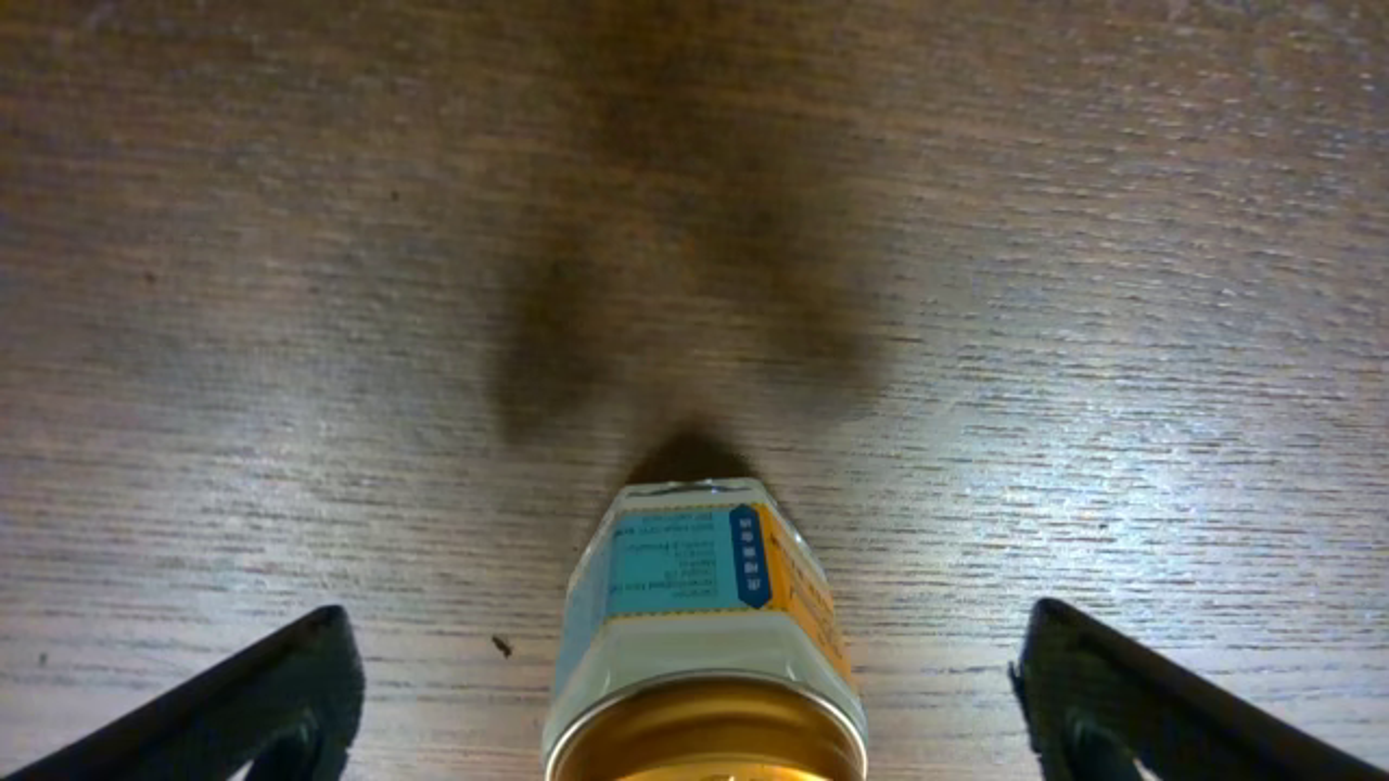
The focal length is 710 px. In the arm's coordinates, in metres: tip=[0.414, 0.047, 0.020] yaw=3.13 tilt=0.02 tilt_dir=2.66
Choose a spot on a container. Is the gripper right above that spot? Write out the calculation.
Container: pixel (706, 693)
Going straight down, the gripper lands at: (690, 511)
Offset right in the image ≈ 0.002 m
Offset up in the image ≈ 0.008 m, ignoring height (the point only appears below the landing spot because of the viewpoint)
Image right, in the arm's axes = (cos(yaw), sin(yaw)) = (cos(3.13), sin(3.13)) = (-1.000, 0.012)
Image up, in the arm's axes = (-sin(yaw), cos(yaw)) = (-0.012, -1.000)
Move = offset right × image right + offset up × image up = 0.002 × (-1.000, 0.012) + 0.008 × (-0.012, -1.000) = (-0.002, -0.008) m
Goal = tip + move = (0.414, 0.047) + (-0.002, -0.008) = (0.412, 0.039) m
Length of the move = √((-0.002)² + (-0.008)²) = 0.008 m
Lined up (within 0.02 m)? 0.008 < 0.02, so yes
